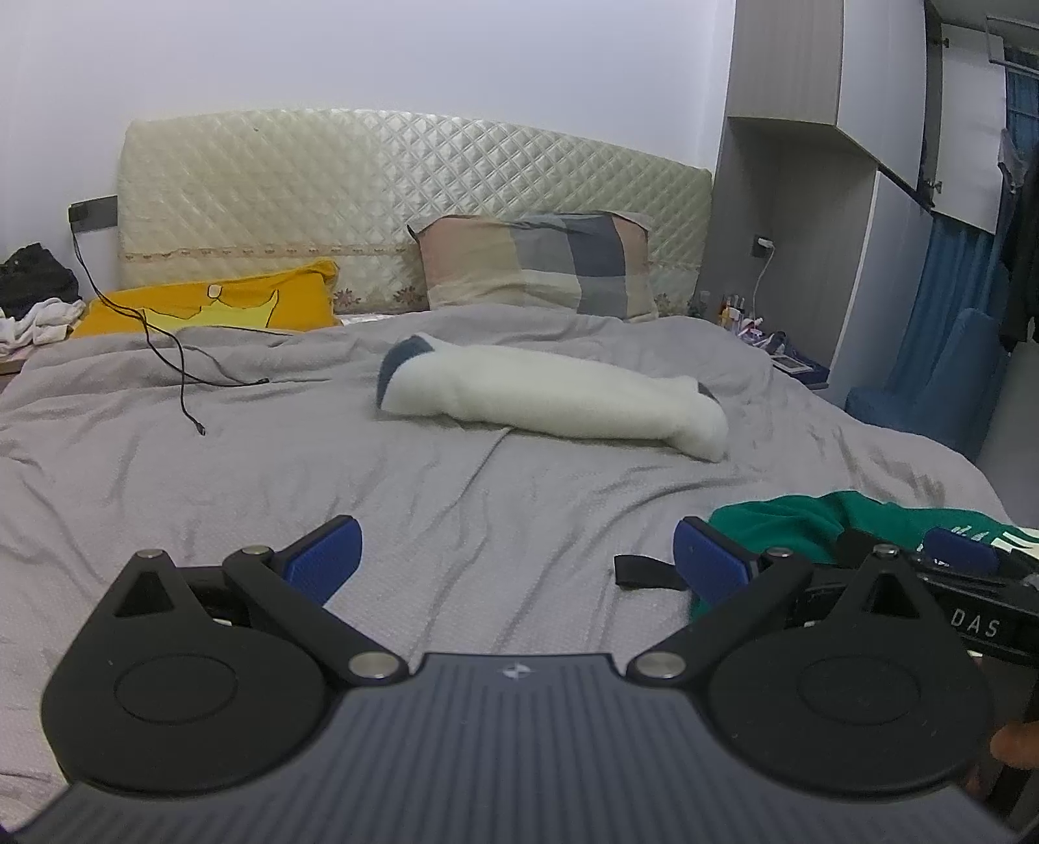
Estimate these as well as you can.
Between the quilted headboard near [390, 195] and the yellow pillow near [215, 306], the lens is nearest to the yellow pillow.
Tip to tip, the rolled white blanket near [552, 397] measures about 53.4cm.
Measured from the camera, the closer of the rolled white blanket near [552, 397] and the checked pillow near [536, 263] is the rolled white blanket.
